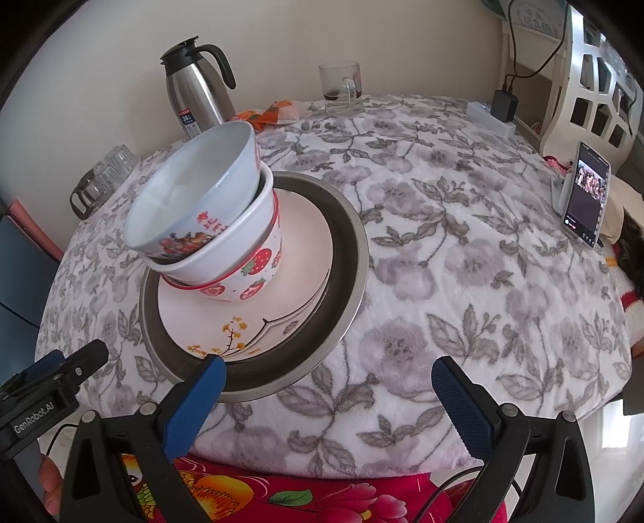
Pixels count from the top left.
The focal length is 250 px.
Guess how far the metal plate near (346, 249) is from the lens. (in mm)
Approximately 194 mm.
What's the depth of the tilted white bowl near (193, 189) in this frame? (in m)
It's 0.164 m away.
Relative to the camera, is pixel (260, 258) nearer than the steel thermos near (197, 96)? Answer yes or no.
yes
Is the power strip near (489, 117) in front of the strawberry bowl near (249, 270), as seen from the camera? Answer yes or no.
no
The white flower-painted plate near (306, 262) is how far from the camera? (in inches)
That's 8.3 in.
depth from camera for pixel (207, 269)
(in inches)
Pixel (207, 269) sits about 5.5 in away.
